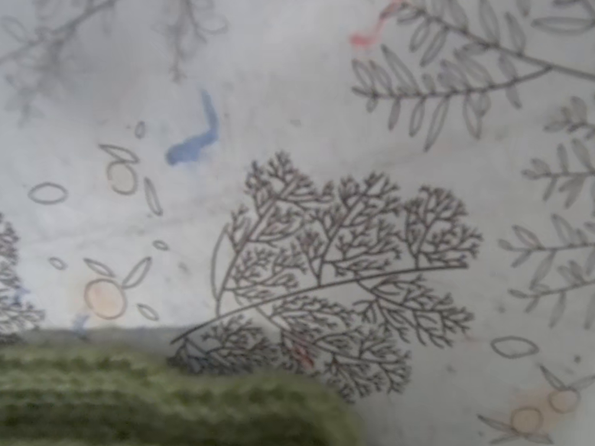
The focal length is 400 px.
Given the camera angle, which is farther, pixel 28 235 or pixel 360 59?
pixel 28 235

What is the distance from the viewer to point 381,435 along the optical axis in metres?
0.086

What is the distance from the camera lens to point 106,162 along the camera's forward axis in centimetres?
8.6

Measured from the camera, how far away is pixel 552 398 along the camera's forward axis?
76 millimetres

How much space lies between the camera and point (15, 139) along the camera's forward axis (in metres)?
0.088

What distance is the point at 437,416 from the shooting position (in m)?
0.082

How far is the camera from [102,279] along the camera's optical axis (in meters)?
0.092

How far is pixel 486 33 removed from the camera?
0.218ft

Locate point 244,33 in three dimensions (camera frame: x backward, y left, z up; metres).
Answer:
(-0.075, 0.008, 0.030)

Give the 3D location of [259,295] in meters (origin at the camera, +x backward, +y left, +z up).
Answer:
(-0.085, 0.007, -0.015)

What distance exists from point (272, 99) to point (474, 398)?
71mm

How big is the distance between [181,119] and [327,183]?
0.097 feet

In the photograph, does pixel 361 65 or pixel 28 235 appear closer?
pixel 361 65

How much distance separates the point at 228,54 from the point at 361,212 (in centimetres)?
3.5

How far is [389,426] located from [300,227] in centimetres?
4.7

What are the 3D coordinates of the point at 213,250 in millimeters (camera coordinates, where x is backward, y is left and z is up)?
(-85, 17, -6)

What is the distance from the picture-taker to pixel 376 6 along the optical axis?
7.0cm

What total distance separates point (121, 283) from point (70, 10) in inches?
1.90

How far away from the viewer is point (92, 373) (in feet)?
0.308

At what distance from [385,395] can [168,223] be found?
0.058 meters
